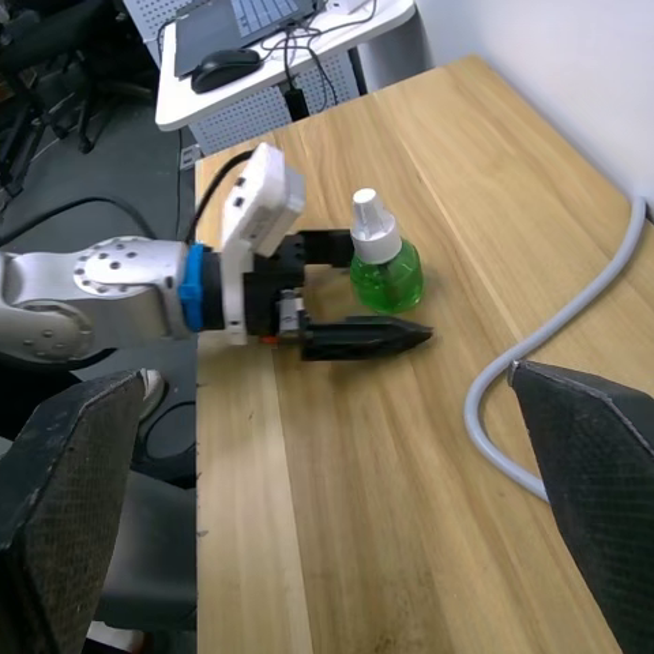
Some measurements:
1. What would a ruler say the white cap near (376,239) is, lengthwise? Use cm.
4.4 centimetres
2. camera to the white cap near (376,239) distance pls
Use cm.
30.9 centimetres
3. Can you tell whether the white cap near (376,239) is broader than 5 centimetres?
no
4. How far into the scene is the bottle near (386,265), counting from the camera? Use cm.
32.0 centimetres
